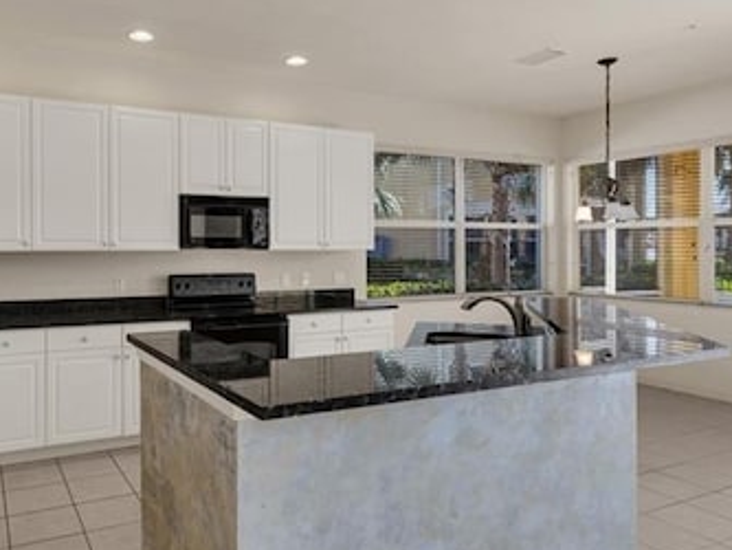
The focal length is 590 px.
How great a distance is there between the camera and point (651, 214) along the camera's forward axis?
674 centimetres

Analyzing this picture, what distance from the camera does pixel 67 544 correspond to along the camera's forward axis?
2.63 m

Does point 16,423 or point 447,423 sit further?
point 16,423

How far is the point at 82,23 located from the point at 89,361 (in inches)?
88.2

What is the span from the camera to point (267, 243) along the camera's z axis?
470cm

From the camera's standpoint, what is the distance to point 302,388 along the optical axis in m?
1.36

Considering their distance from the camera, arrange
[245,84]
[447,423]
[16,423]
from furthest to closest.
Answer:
[245,84], [16,423], [447,423]

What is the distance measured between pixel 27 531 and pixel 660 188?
635 cm

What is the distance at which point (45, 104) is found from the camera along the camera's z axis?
364cm

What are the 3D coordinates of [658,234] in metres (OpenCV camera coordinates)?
(2.83, -0.43, 6.73)

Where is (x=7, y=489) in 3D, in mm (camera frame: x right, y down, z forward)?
(-2090, 1259, 3158)

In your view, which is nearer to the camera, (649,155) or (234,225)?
(234,225)

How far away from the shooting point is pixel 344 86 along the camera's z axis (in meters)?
5.53

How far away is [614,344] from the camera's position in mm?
2177

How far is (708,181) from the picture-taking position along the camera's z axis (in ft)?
20.5

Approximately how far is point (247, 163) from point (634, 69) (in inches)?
131

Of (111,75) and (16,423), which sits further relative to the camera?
(111,75)

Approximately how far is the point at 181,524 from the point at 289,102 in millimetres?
4246

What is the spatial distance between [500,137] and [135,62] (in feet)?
13.3

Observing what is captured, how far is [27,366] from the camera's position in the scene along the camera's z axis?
135 inches

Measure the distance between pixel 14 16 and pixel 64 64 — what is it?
0.68 meters

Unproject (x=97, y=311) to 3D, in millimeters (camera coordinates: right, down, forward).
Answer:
(-2004, 273, 4128)

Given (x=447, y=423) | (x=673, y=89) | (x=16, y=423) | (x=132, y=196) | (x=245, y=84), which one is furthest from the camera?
(x=673, y=89)
